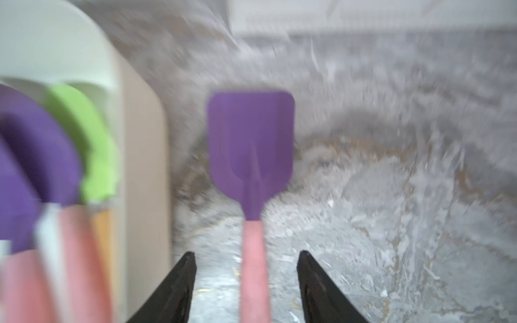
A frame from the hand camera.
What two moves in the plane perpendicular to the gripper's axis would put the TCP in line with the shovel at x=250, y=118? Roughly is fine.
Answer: Left: 0 cm, up: 5 cm.
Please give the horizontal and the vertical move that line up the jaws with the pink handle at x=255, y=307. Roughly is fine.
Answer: Right: 0 cm, down: 7 cm.
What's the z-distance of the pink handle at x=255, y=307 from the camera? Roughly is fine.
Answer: 14 cm.
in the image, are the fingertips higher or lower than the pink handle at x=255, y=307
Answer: Higher.
